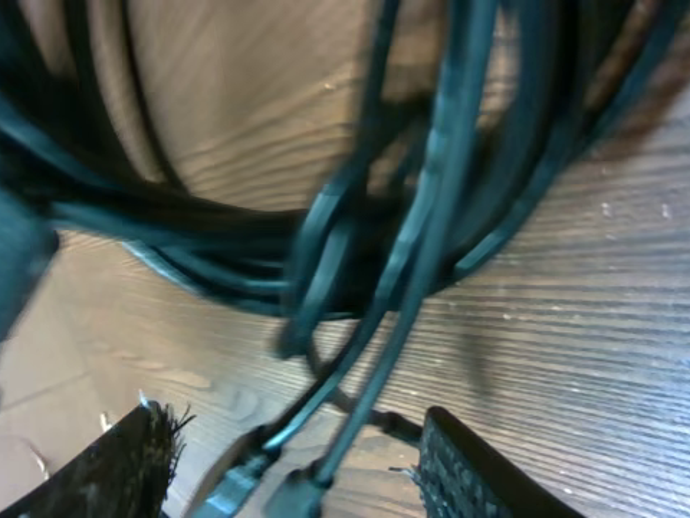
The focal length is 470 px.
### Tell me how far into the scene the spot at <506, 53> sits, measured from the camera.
13.3 cm

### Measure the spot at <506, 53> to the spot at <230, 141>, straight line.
14.8 cm

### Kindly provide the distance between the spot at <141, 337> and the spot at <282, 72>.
35.3 cm

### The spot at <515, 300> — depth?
15.8 cm

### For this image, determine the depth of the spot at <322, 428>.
26.7 cm

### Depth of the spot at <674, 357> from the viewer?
13.2 cm

